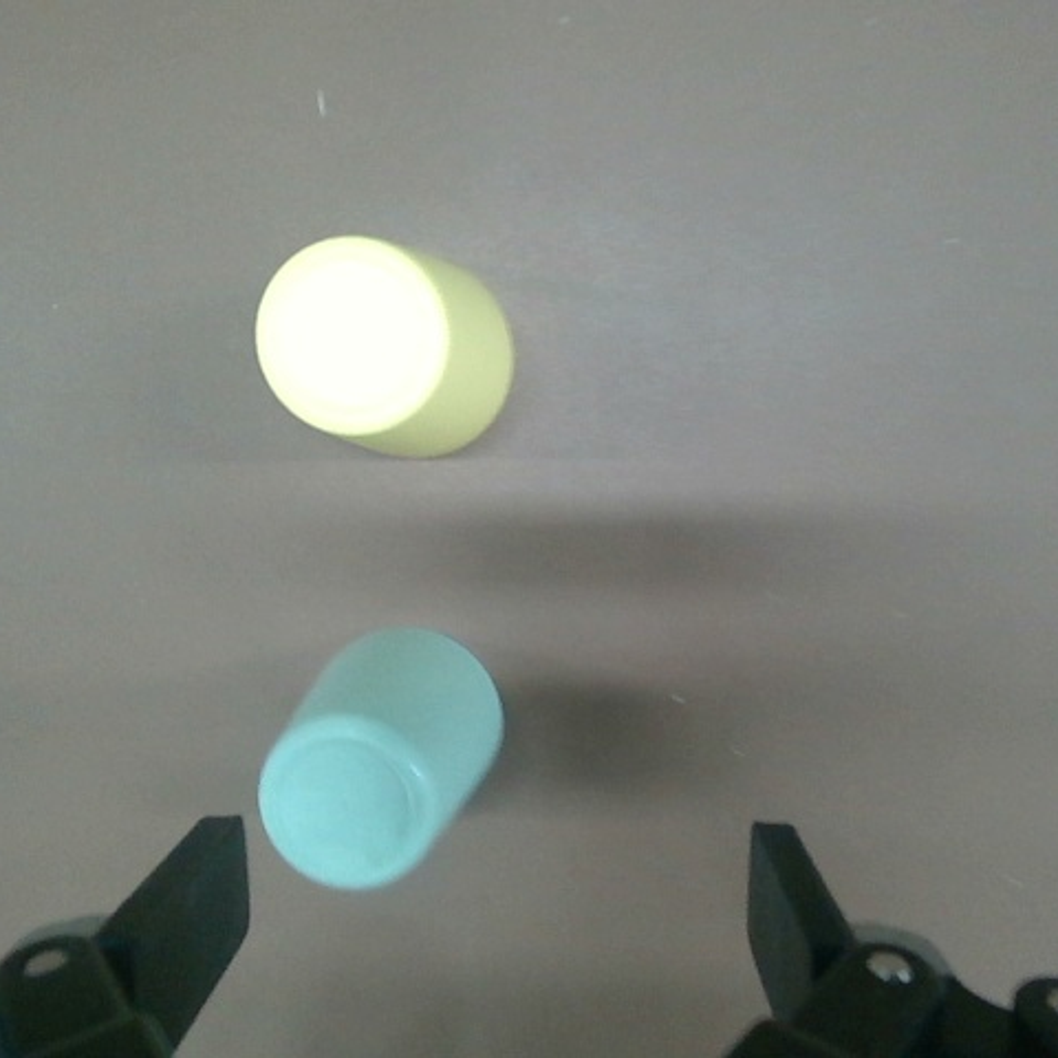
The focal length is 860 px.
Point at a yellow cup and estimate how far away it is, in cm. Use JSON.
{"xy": [384, 342], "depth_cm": 24.2}
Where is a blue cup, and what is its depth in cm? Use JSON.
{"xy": [393, 737], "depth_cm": 25.8}
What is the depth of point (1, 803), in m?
0.357
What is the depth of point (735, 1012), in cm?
35.2
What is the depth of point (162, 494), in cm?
33.7
